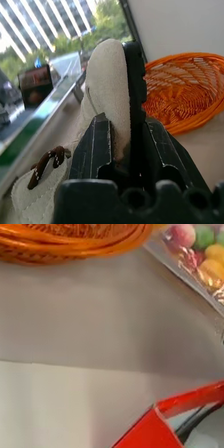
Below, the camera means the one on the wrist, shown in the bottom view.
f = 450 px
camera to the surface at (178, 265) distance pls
43.1 centimetres

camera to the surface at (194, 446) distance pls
26.9 centimetres

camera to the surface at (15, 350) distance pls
29.8 centimetres

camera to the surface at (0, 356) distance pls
29.0 centimetres

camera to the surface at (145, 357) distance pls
36.1 centimetres

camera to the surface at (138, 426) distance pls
24.5 centimetres

